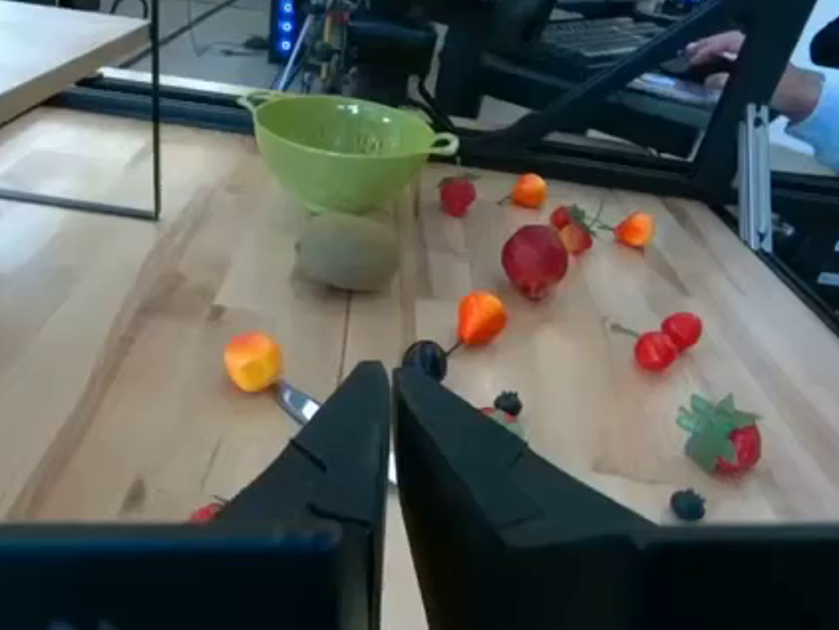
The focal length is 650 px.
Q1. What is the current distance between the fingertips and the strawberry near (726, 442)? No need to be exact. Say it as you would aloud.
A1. Twelve inches.

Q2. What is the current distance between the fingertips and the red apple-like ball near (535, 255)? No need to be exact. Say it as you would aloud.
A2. Fifteen inches.

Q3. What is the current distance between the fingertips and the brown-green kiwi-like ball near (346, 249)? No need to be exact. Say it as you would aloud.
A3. Thirteen inches.

